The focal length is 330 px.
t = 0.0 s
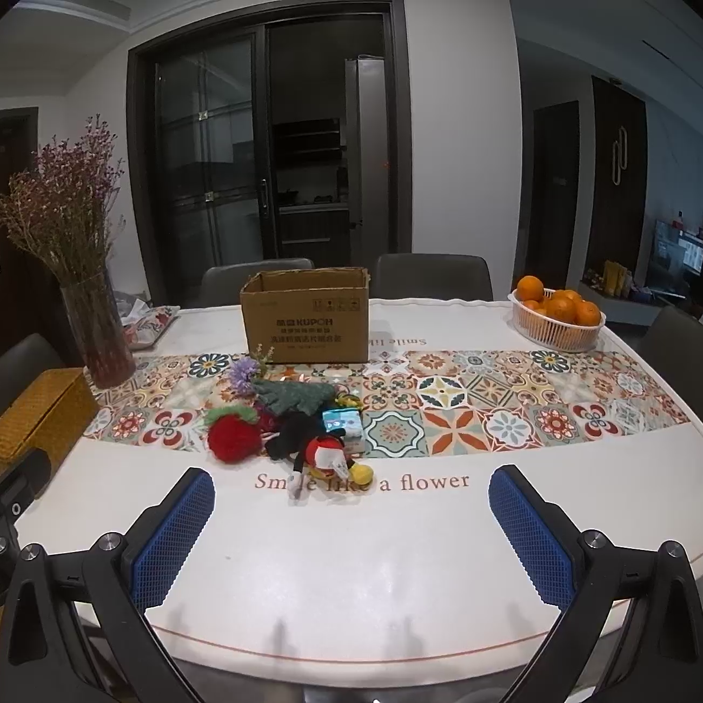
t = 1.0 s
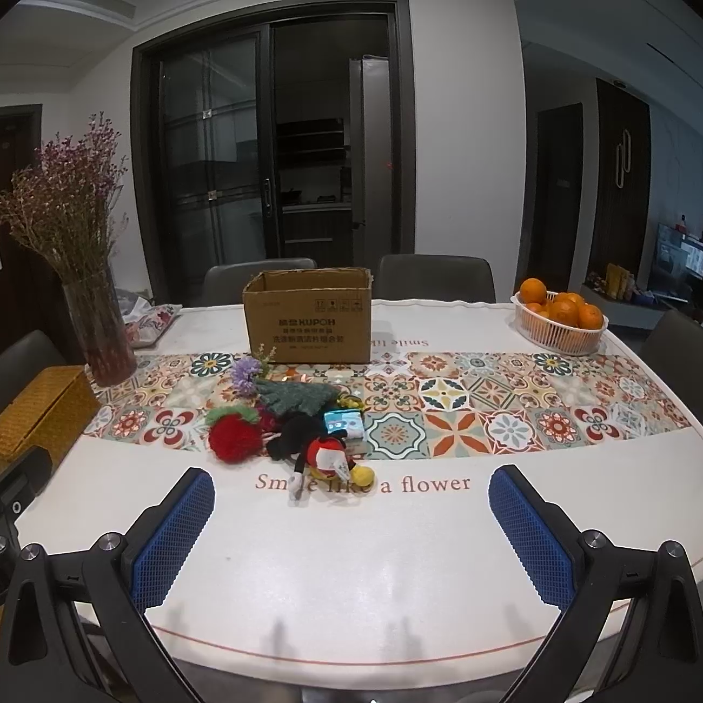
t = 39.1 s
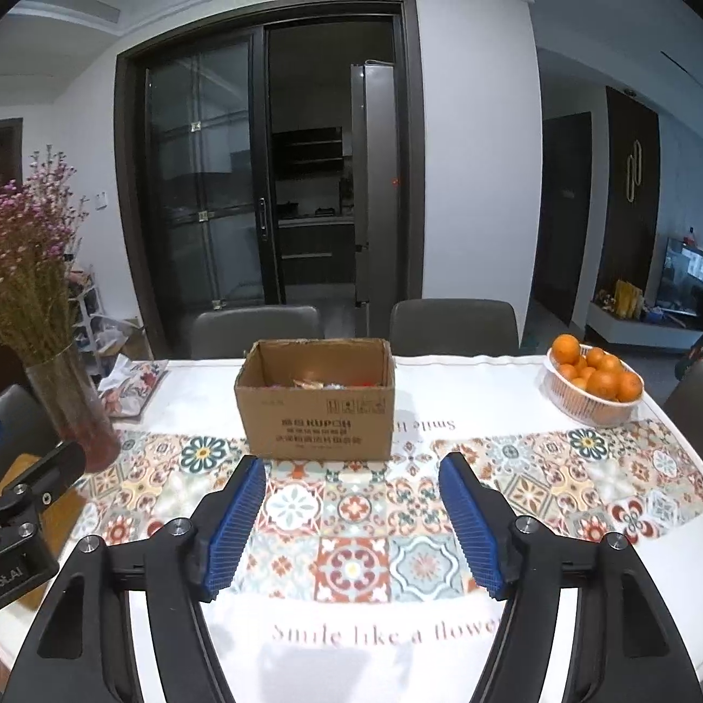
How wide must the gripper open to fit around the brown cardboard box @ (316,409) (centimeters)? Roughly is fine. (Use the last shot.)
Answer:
I'd estimate 23 cm.
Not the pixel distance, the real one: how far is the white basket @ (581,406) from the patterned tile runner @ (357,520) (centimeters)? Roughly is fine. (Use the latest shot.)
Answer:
49 cm
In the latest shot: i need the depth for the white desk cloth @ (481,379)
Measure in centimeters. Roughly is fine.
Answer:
Estimated at 73 cm.
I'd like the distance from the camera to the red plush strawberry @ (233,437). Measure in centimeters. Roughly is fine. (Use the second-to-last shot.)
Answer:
The camera is 42 cm from the red plush strawberry @ (233,437).
